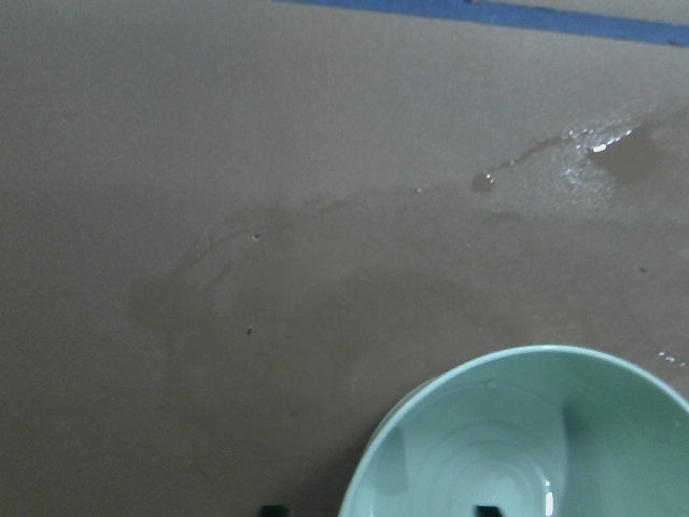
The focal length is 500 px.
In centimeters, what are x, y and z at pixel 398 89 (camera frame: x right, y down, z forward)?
(2.0, -6.5, 19.1)

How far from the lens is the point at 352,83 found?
18.9 cm

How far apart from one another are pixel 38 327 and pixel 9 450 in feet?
0.137

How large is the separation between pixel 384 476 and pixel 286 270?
79 millimetres

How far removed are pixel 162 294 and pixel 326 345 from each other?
0.200 feet

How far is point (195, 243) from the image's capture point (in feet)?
0.588

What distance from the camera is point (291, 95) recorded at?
187 mm

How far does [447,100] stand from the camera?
0.192m

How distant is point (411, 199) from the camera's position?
18.7 cm

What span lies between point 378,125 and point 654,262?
11.9 centimetres

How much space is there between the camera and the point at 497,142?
0.630 feet

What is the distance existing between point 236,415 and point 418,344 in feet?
0.228

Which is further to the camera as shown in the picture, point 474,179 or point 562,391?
point 474,179

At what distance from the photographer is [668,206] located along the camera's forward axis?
196 millimetres

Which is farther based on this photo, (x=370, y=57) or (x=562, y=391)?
(x=370, y=57)

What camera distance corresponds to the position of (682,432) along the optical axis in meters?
0.149

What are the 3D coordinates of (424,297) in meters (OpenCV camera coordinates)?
(0.029, 0.013, 0.185)

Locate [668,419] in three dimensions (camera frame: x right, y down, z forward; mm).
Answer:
(98, 48, 151)

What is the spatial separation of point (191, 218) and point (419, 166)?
0.283 ft

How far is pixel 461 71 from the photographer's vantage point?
0.193 metres
